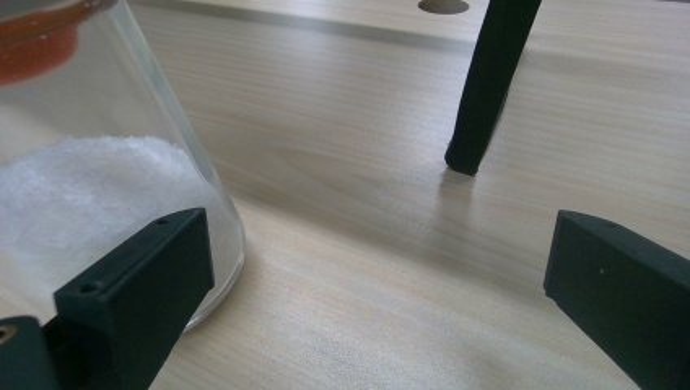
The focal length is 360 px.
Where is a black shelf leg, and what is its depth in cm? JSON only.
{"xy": [487, 80], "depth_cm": 13.2}
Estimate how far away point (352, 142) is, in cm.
19.2
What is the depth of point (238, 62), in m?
0.264
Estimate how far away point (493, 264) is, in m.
0.137
